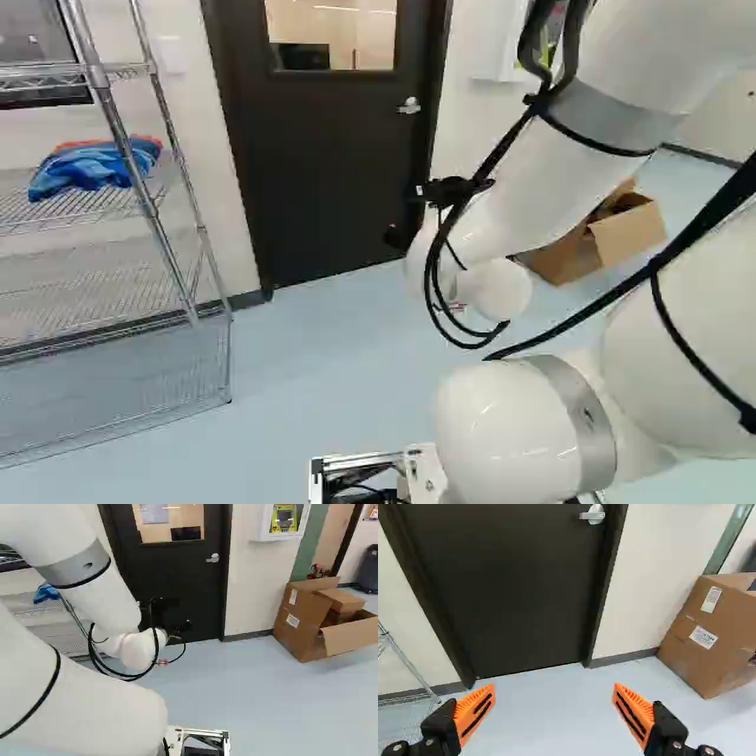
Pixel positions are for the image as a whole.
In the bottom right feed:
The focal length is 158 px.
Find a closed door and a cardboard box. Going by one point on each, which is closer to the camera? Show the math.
Closed door: pixel (504, 584), depth ≈ 86.1 cm
Cardboard box: pixel (693, 662), depth ≈ 114.4 cm
Compare the depths: 86.1 < 114.4
Closer: closed door
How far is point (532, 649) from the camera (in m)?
1.173
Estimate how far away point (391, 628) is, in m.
0.840
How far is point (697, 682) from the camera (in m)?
1.144
